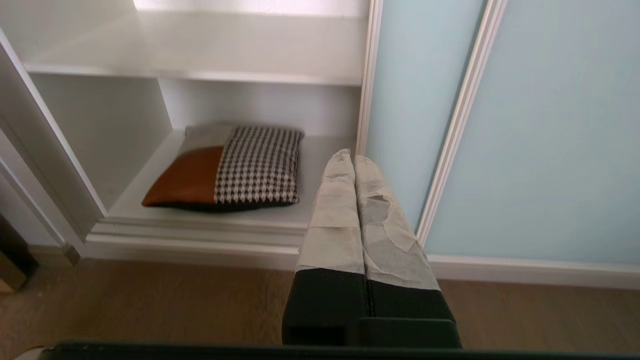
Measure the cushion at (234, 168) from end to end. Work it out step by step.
Physical size: about 38.8 cm
Edges: (169, 166), (297, 170)
Size in pixels = sqrt((297 - 169)^2 + (170 - 166)^2) = 128 px
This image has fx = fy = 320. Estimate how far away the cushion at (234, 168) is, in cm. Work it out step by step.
Distance = focal length * physical size / size in pixels = 320 * 38.8 / 128 = 97.0 cm
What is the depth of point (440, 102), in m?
0.607
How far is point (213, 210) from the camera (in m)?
0.937
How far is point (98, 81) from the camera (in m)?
0.889
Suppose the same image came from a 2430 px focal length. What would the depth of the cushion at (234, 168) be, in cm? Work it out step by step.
Distance = focal length * physical size / size in pixels = 2430 * 38.8 / 128 = 736.6 cm
